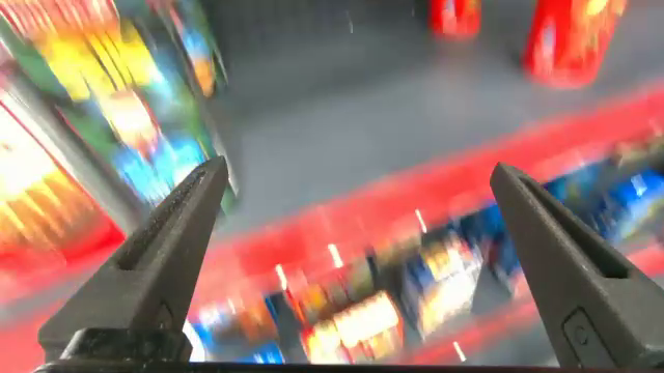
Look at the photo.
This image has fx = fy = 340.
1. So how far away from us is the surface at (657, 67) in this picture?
13.4 inches
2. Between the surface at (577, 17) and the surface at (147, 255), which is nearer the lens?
The surface at (147, 255)
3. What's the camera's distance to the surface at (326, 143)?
11.6 inches
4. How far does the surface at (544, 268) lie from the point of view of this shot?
3.7 inches
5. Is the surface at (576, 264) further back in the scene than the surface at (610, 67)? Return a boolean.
False
